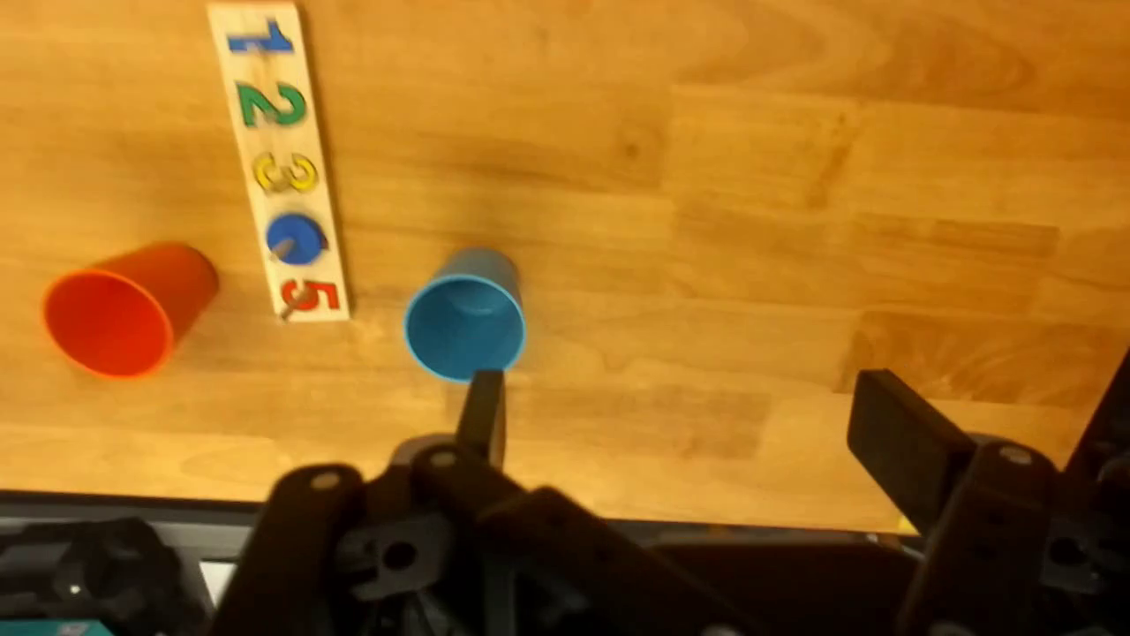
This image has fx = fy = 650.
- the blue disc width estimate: 3.8 centimetres
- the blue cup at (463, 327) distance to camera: 46.1 centimetres
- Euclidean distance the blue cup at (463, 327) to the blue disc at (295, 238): 12.9 centimetres
